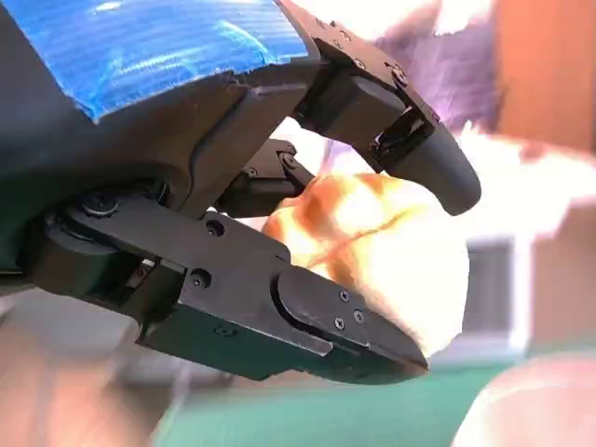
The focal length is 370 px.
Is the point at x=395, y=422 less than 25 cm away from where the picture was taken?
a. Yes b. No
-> b.
